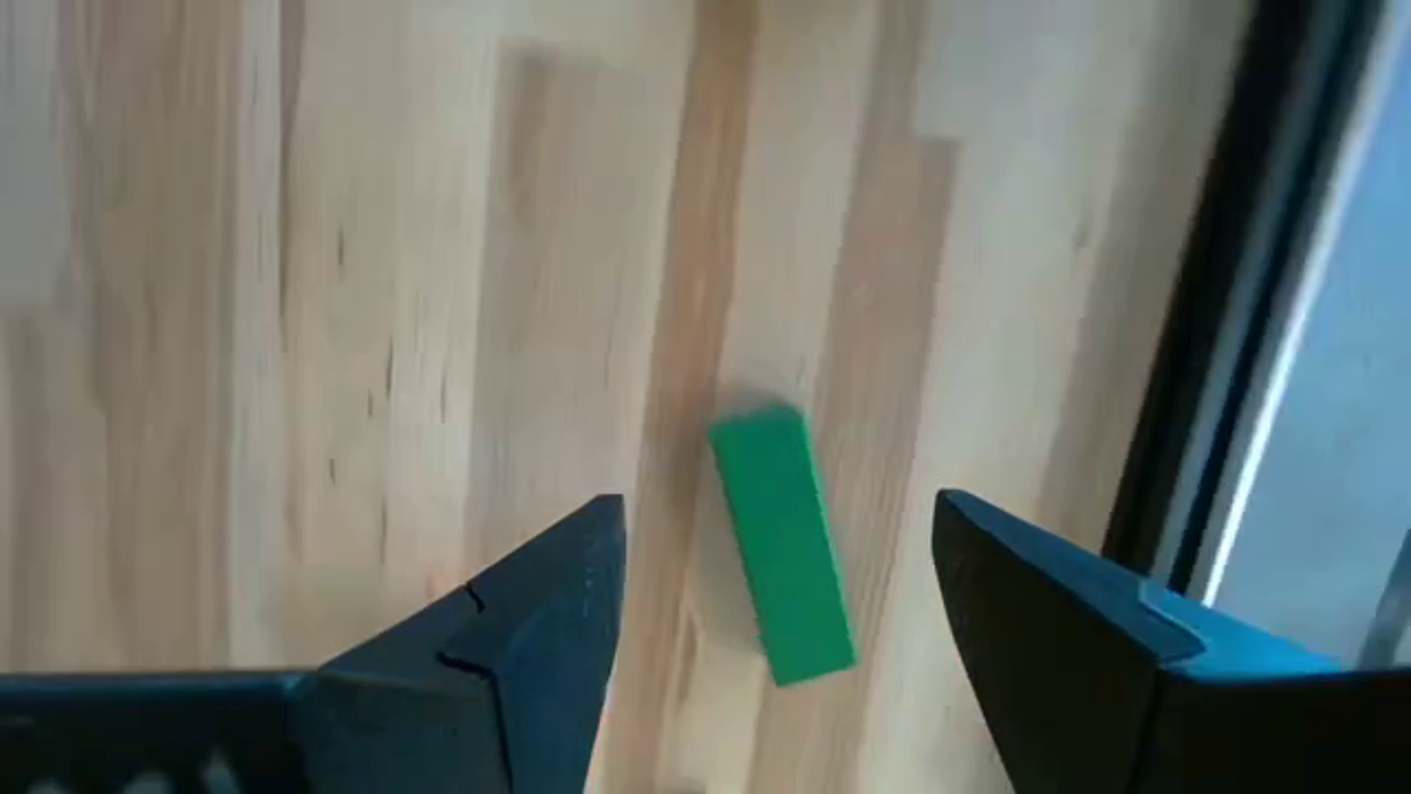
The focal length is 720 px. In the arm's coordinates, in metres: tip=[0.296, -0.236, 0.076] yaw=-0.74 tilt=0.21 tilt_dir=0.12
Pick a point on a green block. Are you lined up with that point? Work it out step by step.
Green block: at (766, 466)
Where the gripper would land: (713, 398)
Error right in the image: about 0.012 m
Error up in the image: about -0.016 m
Image right, in the arm's axes = (cos(yaw), sin(yaw)) = (cos(-0.74), sin(-0.74)) = (0.738, -0.674)
Image up, in the arm's axes = (-sin(yaw), cos(yaw)) = (0.674, 0.738)
Move = error right * image right + error up * image up = 0.012 * (0.738, -0.674) + (-0.016) * (0.674, 0.738) = (-0.002, -0.020) m
Goal = tip + move = (0.296, -0.236) + (-0.002, -0.020) = (0.294, -0.256) m
Distance to move = sqrt((-0.002)^2 + (-0.020)^2) = 0.02010 m
Lined up (within 0.02 m)? 0.02010 >= 0.02, so no
